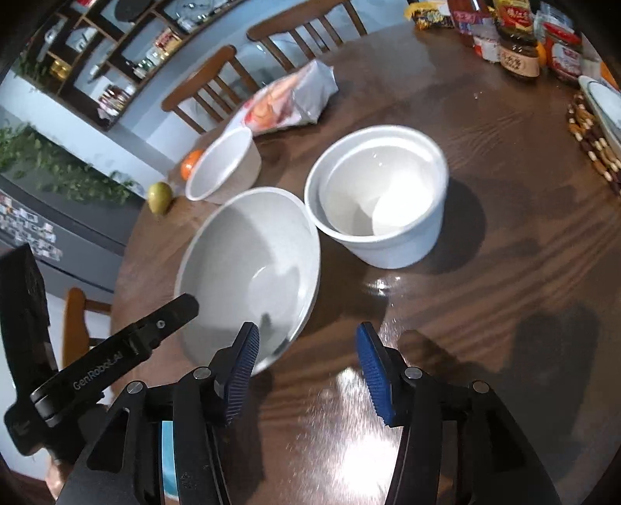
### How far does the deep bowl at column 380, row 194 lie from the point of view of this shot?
17.5 cm.

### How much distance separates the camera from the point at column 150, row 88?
80.1 cm.

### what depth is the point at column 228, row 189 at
25.2 cm.

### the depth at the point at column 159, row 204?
39.4 cm.

